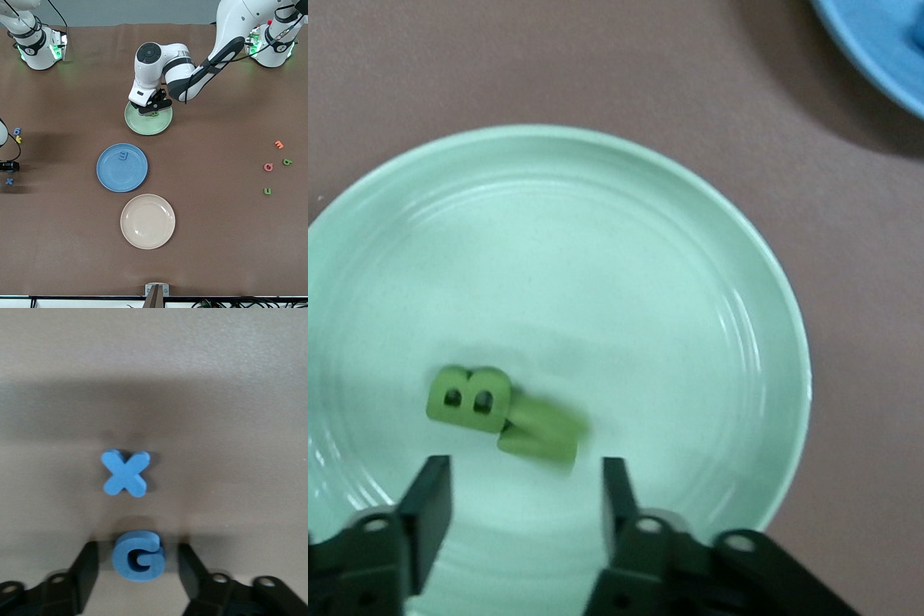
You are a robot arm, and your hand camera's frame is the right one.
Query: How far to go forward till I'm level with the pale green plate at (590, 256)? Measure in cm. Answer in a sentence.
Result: The fingertips would draw level with the pale green plate at (590, 256) after a forward move of 2.8 cm.
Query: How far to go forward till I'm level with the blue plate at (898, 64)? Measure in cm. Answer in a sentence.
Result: The fingertips would draw level with the blue plate at (898, 64) after a forward move of 1.5 cm.
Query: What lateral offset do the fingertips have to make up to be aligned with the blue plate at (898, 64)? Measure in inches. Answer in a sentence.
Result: Measured sideways from the fingers, the position of the blue plate at (898, 64) is 5.0 in to the right.
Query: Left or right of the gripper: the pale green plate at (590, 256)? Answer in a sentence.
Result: To center on the pale green plate at (590, 256), the arm must translate right.
